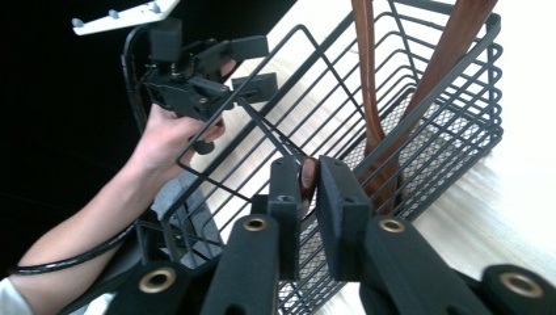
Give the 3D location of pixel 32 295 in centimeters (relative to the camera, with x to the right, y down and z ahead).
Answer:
(-29.2, 16.5, 33.8)

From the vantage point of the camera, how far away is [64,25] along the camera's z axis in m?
0.79

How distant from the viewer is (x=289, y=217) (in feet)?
0.25

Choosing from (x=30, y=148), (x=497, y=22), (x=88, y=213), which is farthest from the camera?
(x=30, y=148)

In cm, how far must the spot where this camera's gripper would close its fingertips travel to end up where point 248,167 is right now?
24.5

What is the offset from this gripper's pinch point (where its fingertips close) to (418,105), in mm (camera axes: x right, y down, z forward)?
(51, -28, 8)

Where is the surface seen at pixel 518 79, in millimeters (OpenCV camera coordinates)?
(187, -61, 220)

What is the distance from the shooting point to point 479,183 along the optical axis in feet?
0.68

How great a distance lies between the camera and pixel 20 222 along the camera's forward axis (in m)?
0.92

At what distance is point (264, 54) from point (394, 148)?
8.52 inches

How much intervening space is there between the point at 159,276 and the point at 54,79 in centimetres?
107.6

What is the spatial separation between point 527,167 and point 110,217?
1.295ft

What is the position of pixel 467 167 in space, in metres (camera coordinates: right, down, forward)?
(0.126, 0.007, 0.189)

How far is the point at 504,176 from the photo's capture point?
0.20 meters

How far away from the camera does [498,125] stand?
178 millimetres

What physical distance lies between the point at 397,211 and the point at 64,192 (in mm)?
1267

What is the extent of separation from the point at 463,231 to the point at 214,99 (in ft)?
0.71

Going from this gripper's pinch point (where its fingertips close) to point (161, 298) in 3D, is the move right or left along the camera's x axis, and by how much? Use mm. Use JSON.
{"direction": "left", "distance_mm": 29}

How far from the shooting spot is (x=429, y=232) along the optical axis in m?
0.21

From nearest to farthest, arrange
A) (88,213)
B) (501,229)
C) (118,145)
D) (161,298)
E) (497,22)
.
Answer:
1. (161,298)
2. (497,22)
3. (501,229)
4. (88,213)
5. (118,145)

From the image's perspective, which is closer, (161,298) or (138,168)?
(161,298)

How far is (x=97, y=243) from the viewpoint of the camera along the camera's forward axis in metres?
0.34

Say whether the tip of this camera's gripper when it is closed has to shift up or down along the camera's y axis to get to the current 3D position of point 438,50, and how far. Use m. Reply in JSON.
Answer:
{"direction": "up", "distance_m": 0.053}

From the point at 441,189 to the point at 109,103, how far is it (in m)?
1.08

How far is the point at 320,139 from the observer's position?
306 millimetres

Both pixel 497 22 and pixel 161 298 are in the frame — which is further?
pixel 497 22
